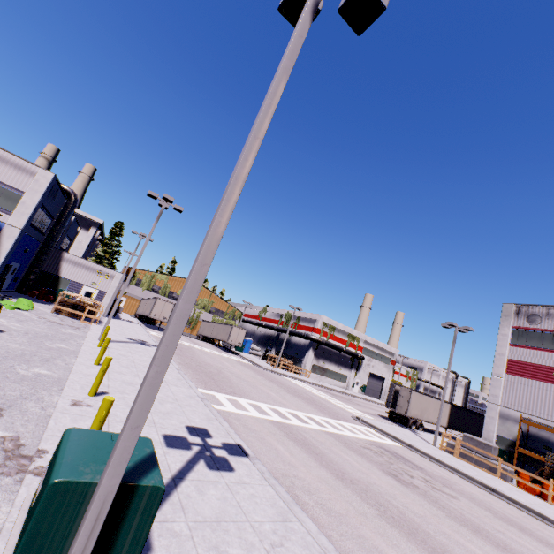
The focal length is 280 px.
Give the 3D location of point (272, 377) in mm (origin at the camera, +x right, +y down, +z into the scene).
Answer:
(-521, 11503, 32121)

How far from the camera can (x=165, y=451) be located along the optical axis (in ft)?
22.4

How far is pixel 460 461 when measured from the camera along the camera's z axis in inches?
779

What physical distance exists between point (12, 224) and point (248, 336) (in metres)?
53.6

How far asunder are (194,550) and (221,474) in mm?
2488

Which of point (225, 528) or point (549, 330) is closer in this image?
point (225, 528)

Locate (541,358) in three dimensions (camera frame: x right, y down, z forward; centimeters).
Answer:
(2368, 734, 2541)

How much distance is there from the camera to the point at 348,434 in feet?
56.2

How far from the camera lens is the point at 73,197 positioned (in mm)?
28645

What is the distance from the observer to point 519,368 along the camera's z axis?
2633cm

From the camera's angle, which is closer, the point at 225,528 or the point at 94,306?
the point at 225,528

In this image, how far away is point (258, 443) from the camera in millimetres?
10294

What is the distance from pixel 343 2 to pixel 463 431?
42.3 m

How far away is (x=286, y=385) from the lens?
29546 mm

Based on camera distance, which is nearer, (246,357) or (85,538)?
(85,538)

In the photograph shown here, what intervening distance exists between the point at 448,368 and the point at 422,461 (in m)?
9.44

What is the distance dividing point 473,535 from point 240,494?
839 centimetres

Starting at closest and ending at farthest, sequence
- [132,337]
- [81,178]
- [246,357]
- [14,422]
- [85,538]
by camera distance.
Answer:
[85,538] < [14,422] < [132,337] < [246,357] < [81,178]

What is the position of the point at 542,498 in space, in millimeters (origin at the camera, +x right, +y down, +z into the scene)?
(15833, 13243, 16875)

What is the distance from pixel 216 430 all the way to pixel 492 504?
13.8 m

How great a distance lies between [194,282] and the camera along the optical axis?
3.55 meters

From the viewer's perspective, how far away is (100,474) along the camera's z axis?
11.4ft

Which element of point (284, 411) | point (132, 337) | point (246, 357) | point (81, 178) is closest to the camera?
point (284, 411)
